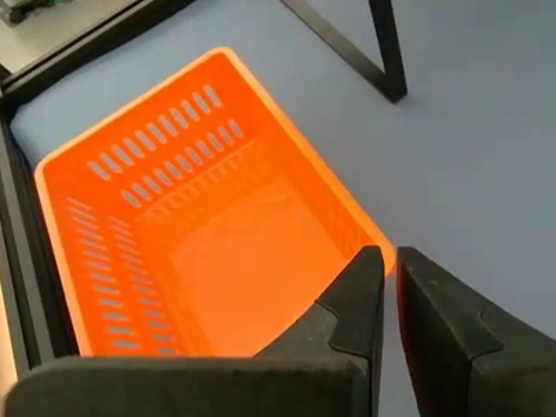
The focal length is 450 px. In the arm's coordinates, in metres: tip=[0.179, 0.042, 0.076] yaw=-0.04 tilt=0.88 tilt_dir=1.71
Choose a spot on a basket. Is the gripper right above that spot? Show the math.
Basket: pixel (209, 225)
Where the gripper would land: (414, 341)
Error right in the image ~ -0.105 m
Error up in the image ~ 0.066 m
Image right, in the arm's axes = (cos(yaw), sin(yaw)) = (cos(-0.04), sin(-0.04)) = (0.999, -0.040)
Image up, in the arm's axes = (-sin(yaw), cos(yaw)) = (0.040, 0.999)
Move = error right * image right + error up * image up = -0.105 * (0.999, -0.040) + 0.066 * (0.040, 0.999) = (-0.102, 0.070) m
Target = tip + move = (0.179, 0.042) + (-0.102, 0.070) = (0.077, 0.112) m
Length of the move = sqrt((-0.102)**2 + 0.070**2) = 0.124 m
Lined up (within 0.02 m)? 0.124 >= 0.02, so no
